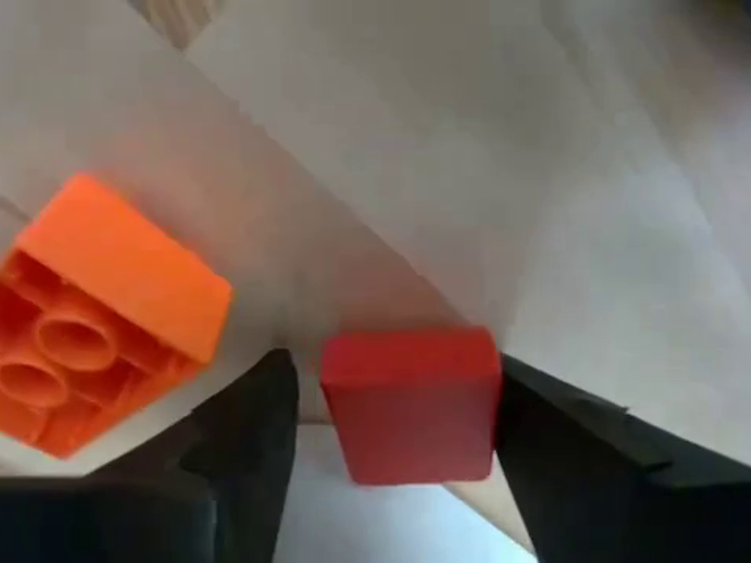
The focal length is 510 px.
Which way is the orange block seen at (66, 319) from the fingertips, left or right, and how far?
Left 2.1in
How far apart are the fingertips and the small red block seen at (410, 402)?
0.4in
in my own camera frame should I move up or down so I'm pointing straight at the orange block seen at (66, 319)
Up
